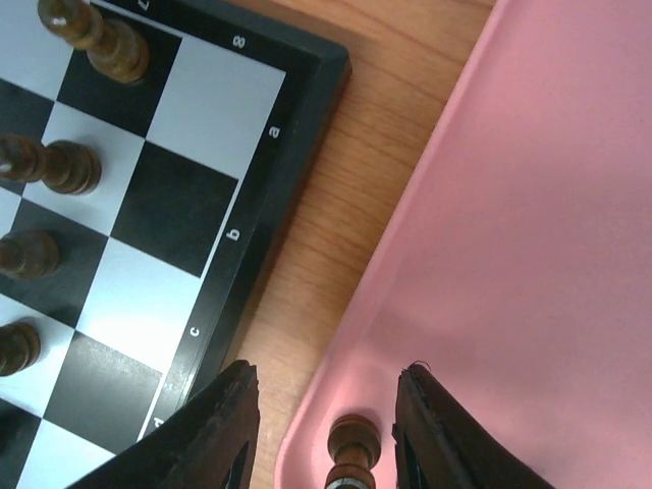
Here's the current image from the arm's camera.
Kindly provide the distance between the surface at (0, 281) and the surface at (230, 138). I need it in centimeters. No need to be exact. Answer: 9 centimeters
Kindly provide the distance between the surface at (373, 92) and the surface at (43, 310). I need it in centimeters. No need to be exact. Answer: 12 centimeters
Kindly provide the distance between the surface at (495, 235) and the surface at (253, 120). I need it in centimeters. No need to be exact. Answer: 8 centimeters
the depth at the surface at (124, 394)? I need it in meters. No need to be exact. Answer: 0.12 meters
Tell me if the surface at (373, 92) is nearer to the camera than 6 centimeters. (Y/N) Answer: N
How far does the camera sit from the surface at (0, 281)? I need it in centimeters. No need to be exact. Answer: 13 centimeters
